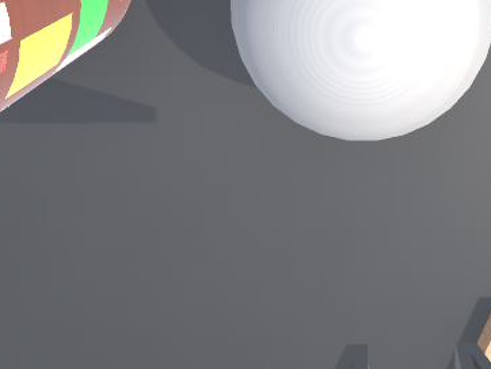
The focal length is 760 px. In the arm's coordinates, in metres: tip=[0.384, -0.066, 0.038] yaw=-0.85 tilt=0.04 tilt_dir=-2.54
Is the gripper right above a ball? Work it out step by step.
Ball: pixel (364, 18)
Spot straight below the gripper: (393, 129)
Error right in the picture ≈ -0.007 m
Error up in the picture ≈ 0.049 m
Picture right, in the arm's axes = (cos(yaw), sin(yaw)) = (cos(-0.85), sin(-0.85)) = (0.660, -0.751)
Picture up, in the arm's axes = (-sin(yaw), cos(yaw)) = (0.751, 0.660)
Move = error right · picture right + error up · picture up = -0.007 · (0.660, -0.751) + 0.049 · (0.751, 0.660) = (0.032, 0.038) m
Goal = tip + move = (0.384, -0.066) + (0.032, 0.038) = (0.416, -0.028) m
Length of the move = √(0.032² + 0.038²) = 0.050 m
Lined up (within 0.02 m)? 0.050 ≥ 0.02, so no
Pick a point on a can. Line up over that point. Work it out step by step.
Can: pixel (11, 8)
Spot straight below the gripper: (393, 129)
Error right in the picture ≈ -0.074 m
Error up in the picture ≈ 0.055 m
Picture right, in the arm's axes = (cos(yaw), sin(yaw)) = (cos(-0.85), sin(-0.85)) = (0.660, -0.751)
Picture up, in the arm's axes = (-sin(yaw), cos(yaw)) = (0.751, 0.660)
Move = error right · picture right + error up · picture up = -0.074 · (0.660, -0.751) + 0.055 · (0.751, 0.660) = (-0.008, 0.092) m
Goal = tip + move = (0.384, -0.066) + (-0.008, 0.092) = (0.376, 0.026) m
Length of the move = √((-0.008)² + 0.092²) = 0.092 m
Lined up before the move (within 0.02 m)? 0.092 ≥ 0.02, so no
